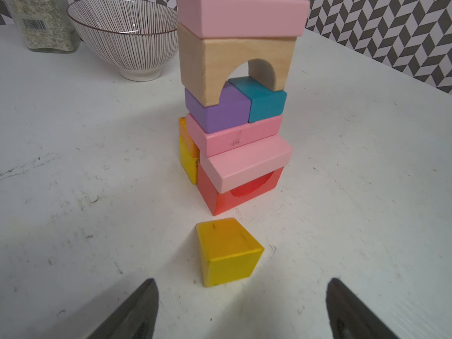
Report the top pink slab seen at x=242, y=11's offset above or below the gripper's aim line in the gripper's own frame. In the end effector's frame, the vertical correction needed to align with the top pink slab seen at x=242, y=11 is 10.6 centimeters up.
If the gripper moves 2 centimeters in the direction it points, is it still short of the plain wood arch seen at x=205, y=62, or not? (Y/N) Y.
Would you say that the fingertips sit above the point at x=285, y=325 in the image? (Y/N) Y.
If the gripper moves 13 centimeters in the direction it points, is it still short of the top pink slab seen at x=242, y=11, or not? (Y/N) N.
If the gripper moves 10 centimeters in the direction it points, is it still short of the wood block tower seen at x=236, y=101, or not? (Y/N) N.
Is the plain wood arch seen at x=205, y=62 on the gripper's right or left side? To line up with the plain wood arch seen at x=205, y=62, the gripper must shift left.
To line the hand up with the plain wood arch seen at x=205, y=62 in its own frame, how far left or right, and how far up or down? To center the plain wood arch seen at x=205, y=62 on the tool axis, the gripper moves 1.5 centimeters left and 8.6 centimeters up.
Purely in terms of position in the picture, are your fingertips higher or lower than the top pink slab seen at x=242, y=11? In the picture, the fingertips appear lower than the top pink slab seen at x=242, y=11.
